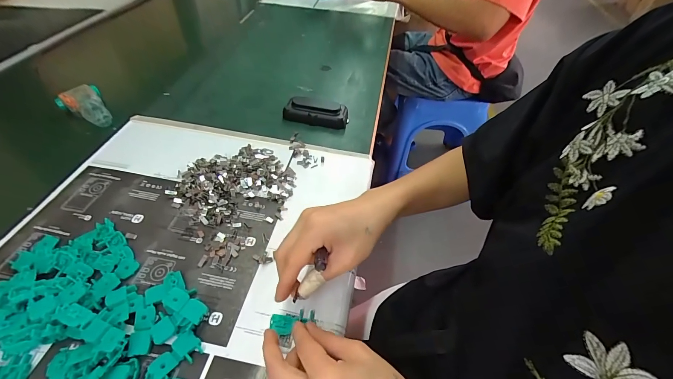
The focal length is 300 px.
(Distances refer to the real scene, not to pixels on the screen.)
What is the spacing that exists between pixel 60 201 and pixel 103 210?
6.3cm

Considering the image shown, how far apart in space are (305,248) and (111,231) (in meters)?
0.253

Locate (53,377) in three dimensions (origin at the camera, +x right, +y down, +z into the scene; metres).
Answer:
(-0.242, 0.161, 0.259)

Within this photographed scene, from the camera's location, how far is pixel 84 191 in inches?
15.76

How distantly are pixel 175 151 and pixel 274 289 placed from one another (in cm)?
31.8

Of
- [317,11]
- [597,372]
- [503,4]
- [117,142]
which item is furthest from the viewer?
[317,11]

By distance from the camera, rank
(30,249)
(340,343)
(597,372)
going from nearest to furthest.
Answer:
(597,372), (340,343), (30,249)

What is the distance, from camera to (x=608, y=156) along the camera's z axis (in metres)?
0.201

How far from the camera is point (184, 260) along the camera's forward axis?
341 millimetres

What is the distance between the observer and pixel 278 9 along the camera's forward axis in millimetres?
868

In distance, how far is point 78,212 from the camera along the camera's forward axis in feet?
1.236

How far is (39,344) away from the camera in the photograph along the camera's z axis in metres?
0.275

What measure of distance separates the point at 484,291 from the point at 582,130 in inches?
5.87

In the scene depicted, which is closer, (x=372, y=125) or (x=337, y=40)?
(x=372, y=125)

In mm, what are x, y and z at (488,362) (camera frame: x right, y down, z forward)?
(132, 150, 262)

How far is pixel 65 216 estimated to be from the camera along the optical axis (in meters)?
0.372

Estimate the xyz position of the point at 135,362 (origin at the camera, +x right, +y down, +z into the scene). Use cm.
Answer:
(-18.0, 15.5, 27.0)

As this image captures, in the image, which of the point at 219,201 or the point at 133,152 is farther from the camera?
the point at 133,152

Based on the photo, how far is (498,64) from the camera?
3.008 feet

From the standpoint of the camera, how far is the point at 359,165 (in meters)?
0.470

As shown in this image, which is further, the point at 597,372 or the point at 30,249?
the point at 30,249

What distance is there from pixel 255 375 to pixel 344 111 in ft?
1.310

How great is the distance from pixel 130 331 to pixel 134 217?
0.142 meters
